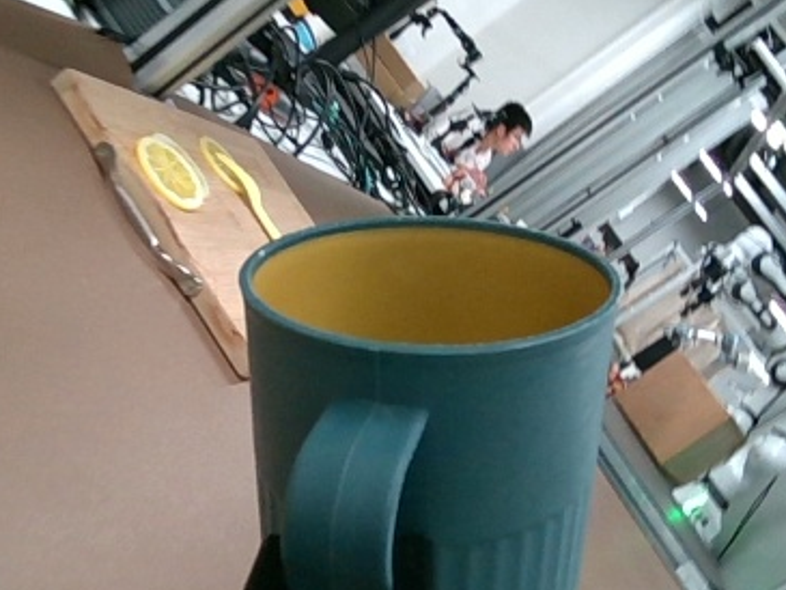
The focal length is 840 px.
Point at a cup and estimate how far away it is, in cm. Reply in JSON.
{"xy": [429, 354], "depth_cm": 13.0}
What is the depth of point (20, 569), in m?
0.28
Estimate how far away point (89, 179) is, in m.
0.51
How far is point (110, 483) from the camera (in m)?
0.35
